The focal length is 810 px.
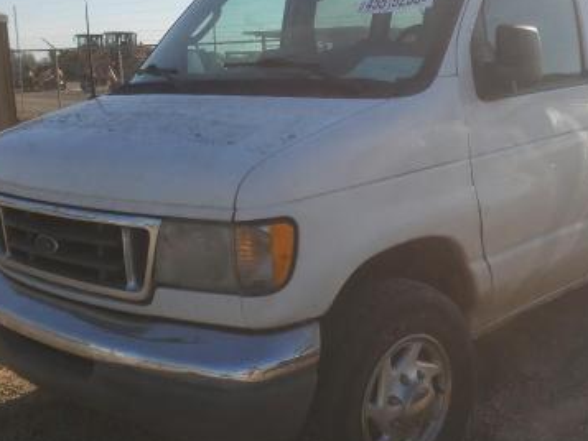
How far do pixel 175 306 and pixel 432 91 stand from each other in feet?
3.97

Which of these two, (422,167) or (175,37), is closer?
(422,167)

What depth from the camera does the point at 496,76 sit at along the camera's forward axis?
313 centimetres

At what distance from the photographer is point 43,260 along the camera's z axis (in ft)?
9.91

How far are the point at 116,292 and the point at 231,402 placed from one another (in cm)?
57

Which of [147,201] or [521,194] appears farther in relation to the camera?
[521,194]

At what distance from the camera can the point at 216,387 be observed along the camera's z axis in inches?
96.0

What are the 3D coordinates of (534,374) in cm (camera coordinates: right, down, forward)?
(123, 78, 407)

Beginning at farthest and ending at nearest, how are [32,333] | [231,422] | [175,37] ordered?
[175,37] > [32,333] > [231,422]

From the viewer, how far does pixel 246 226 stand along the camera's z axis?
8.03ft

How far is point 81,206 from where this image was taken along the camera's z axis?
9.03ft

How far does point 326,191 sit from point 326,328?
0.48m

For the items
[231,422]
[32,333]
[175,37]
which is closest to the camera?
[231,422]

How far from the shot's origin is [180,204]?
2.50 metres

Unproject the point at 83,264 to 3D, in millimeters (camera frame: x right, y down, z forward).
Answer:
(-714, 147, 2807)

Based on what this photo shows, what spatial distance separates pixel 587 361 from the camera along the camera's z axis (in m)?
4.20

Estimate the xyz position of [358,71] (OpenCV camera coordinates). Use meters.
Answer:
(0.25, -0.58, 3.12)

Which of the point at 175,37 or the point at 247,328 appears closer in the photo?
the point at 247,328

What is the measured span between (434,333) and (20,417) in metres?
2.04

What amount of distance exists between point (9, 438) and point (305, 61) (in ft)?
6.84

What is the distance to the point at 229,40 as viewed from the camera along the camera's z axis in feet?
12.4

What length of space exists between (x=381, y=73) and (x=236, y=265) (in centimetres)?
105

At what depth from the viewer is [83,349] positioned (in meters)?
2.69
